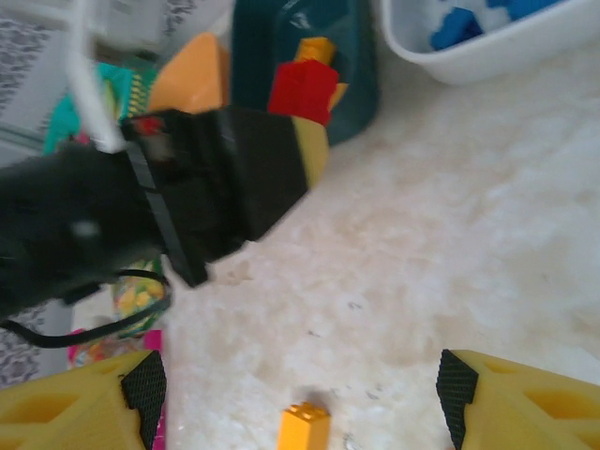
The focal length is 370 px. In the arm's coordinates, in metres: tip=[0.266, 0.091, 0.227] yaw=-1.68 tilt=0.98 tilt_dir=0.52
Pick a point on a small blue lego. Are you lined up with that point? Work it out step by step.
Small blue lego: at (461, 27)
Where the gripper would land if lowered vertically: (508, 346)
Error right in the picture ≈ 0.011 m (as if seen from straight overhead; perspective puts the point's pixel left of the landing spot)
Error up in the picture ≈ 0.234 m
Picture right, in the arm's axes = (cos(yaw), sin(yaw)) = (cos(-1.68), sin(-1.68)) = (-0.109, -0.994)
Picture up, in the arm's axes = (-sin(yaw), cos(yaw)) = (0.994, -0.109)
Move = error right × picture right + error up × picture up = 0.011 × (-0.109, -0.994) + 0.234 × (0.994, -0.109) = (0.231, -0.036) m
Target = tip + move = (0.266, 0.091) + (0.231, -0.036) = (0.497, 0.055) m
Distance to move = √(0.231² + (-0.036)²) = 0.234 m
Lined up (within 0.02 m)? 0.234 ≥ 0.02, so no
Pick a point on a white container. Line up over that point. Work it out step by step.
White container: at (567, 23)
Where the gripper would land if lowered vertically: (508, 346)
Error right in the picture ≈ 0.072 m
Error up in the picture ≈ 0.192 m
Picture right, in the arm's axes = (cos(yaw), sin(yaw)) = (cos(-1.68), sin(-1.68)) = (-0.109, -0.994)
Picture up, in the arm's axes = (-sin(yaw), cos(yaw)) = (0.994, -0.109)
Move = error right × picture right + error up × picture up = 0.072 × (-0.109, -0.994) + 0.192 × (0.994, -0.109) = (0.183, -0.092) m
Target = tip + move = (0.266, 0.091) + (0.183, -0.092) = (0.449, -0.001) m
Distance to move = √(0.183² + (-0.092)²) = 0.205 m
Lined up before the move (within 0.02 m)? 0.205 ≥ 0.02, so no
